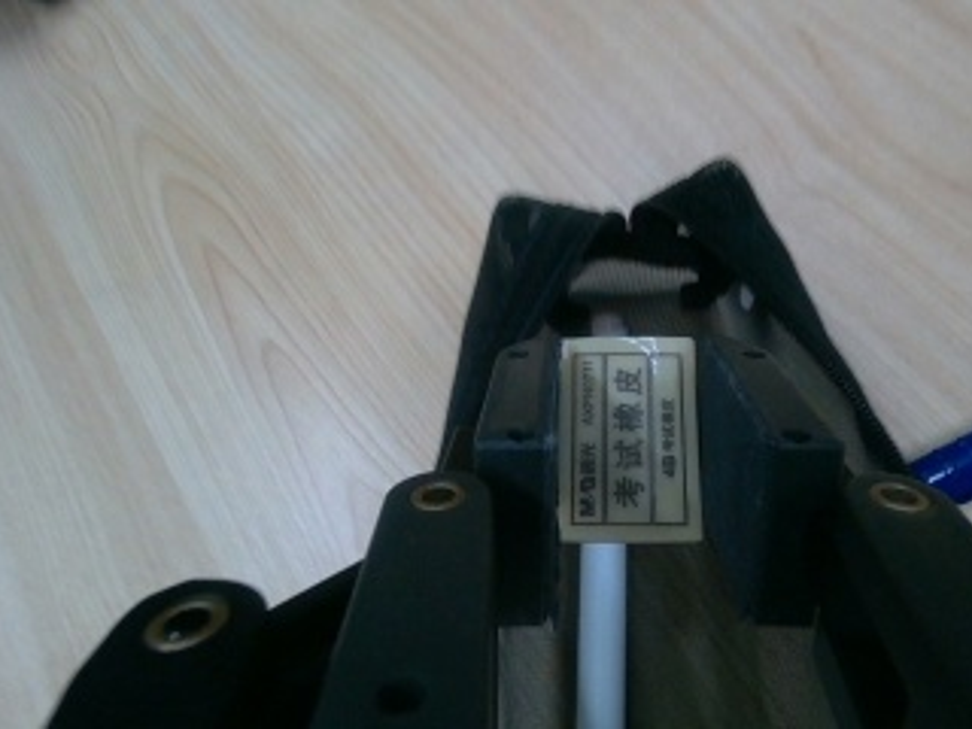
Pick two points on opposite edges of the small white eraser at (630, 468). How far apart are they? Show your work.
Physical size ~ 3.2 cm
Edges: (630, 338), (630, 542)
Size in pixels = 542 - 338 = 204 px
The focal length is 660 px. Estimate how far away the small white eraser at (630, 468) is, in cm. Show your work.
Depth = focal length * physical size / size in pixels = 660 * 3.2 / 204 = 10.4 cm
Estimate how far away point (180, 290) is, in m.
0.24
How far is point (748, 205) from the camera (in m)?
0.15
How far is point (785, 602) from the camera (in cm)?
7.8
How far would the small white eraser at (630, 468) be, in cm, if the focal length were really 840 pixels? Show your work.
Depth = focal length * physical size / size in pixels = 840 * 3.2 / 204 = 13.2 cm
